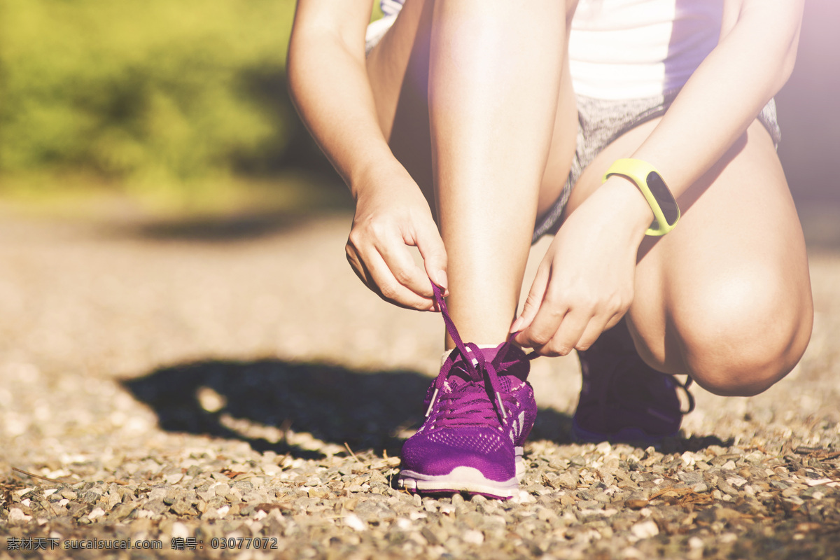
The Euclidean distance from the shoelace located at <473, 390> to the gray shorts located at <593, 129> measures 28.6 cm.
The distance from the camera to the gray shorts located at <593, 129> minus the distance to the shoelace located at <473, 390> comes out to 14.0 cm.
Measured from the camera, the farther of the purple running shoe located at <472, 422> and the spot at <612, 108> is the spot at <612, 108>.
